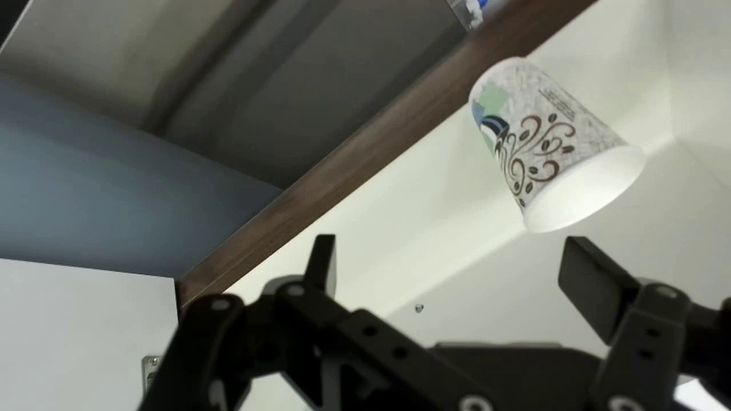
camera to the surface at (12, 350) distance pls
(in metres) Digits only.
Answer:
0.348
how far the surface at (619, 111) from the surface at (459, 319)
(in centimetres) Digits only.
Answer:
36.3
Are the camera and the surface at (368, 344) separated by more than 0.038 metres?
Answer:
yes
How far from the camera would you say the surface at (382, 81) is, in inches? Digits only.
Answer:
23.2
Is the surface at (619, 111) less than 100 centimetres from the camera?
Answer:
yes
